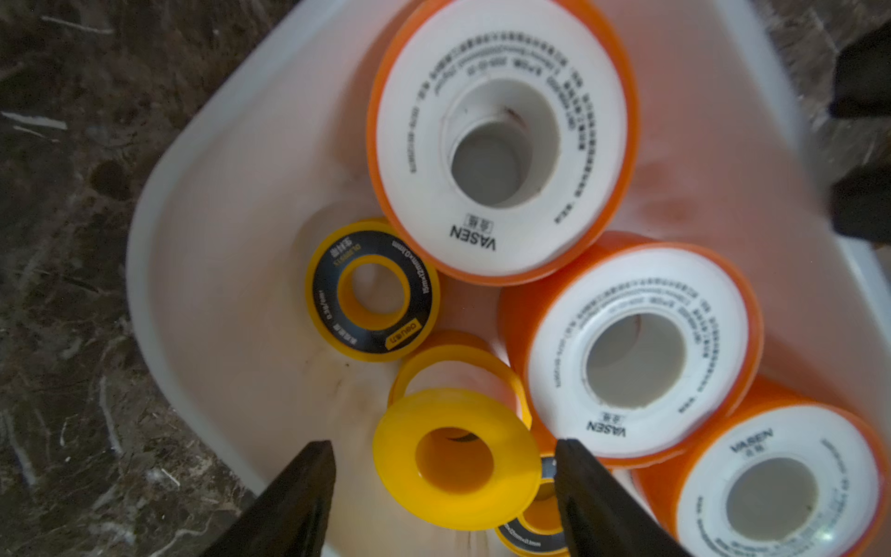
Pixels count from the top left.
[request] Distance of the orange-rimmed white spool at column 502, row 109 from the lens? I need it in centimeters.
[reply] About 9.1 cm from the camera.
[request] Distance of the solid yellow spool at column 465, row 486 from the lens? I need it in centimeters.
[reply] About 11.2 cm from the camera.
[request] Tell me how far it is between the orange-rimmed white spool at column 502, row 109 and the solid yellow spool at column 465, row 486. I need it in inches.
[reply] Approximately 4.7 in.
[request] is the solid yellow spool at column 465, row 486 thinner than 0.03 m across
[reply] Nope
